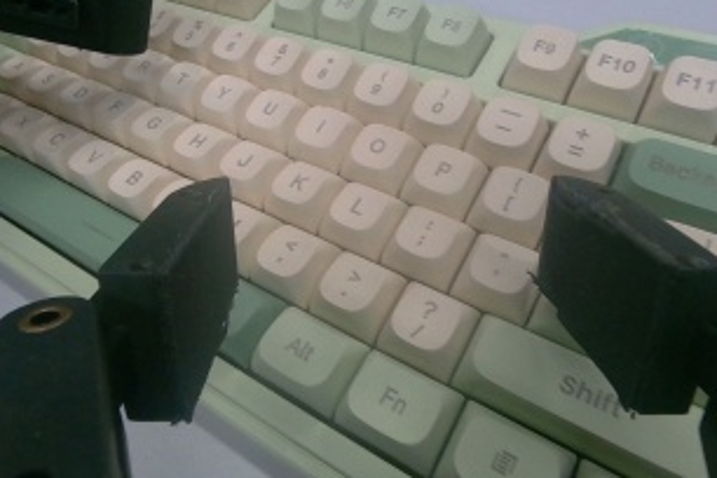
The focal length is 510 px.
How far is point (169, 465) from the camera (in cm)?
12.9
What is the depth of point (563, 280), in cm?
8.6
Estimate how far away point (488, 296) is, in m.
0.111
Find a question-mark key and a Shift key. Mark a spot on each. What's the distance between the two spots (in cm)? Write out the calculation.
Question-mark key: at (427, 326), depth ≈ 10.8 cm
Shift key: at (561, 376), depth ≈ 9.9 cm
Gap in the image plane ≈ 2.6 cm
Depth gap = 10.8 − 9.9 = 0.9 cm
Straight-line distance = √(gap in the image plane² + depth gap²) = √(2.6² + 0.9²) = 2.8 cm
